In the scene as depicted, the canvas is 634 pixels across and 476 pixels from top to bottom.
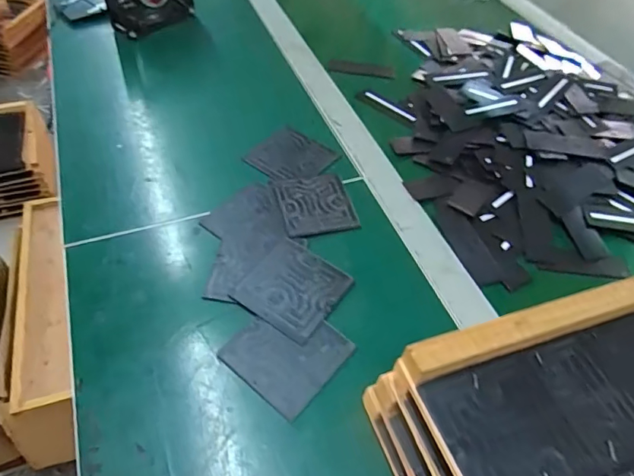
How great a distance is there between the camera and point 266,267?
418 mm

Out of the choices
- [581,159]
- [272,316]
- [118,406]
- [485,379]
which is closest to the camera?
[485,379]

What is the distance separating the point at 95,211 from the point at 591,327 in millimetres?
440

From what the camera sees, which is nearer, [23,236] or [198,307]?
[198,307]

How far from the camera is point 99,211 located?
460 mm

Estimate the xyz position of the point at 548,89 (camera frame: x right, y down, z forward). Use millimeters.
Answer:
(298, -191, 601)

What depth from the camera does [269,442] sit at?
328mm

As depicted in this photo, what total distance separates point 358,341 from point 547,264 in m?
0.212

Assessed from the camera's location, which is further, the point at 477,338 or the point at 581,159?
the point at 581,159

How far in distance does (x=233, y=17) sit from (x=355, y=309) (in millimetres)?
548

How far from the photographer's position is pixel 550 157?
1.730 ft

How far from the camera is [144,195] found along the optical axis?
18.52 inches

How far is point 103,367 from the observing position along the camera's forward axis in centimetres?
35.6

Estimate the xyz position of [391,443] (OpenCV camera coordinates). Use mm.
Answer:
(51, 139, 316)

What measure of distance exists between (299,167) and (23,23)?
1.920 metres

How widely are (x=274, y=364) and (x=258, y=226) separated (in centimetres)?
14.3

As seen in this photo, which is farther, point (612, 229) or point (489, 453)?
point (612, 229)

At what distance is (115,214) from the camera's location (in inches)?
17.87

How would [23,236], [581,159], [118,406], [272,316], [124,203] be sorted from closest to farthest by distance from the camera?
[118,406]
[272,316]
[124,203]
[581,159]
[23,236]

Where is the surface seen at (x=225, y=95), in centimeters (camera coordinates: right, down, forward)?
(-14.6, -22.7, 74.4)

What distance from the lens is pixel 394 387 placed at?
1.008 feet

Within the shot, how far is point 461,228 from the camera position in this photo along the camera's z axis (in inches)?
18.79

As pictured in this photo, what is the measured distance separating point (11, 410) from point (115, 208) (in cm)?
54.6
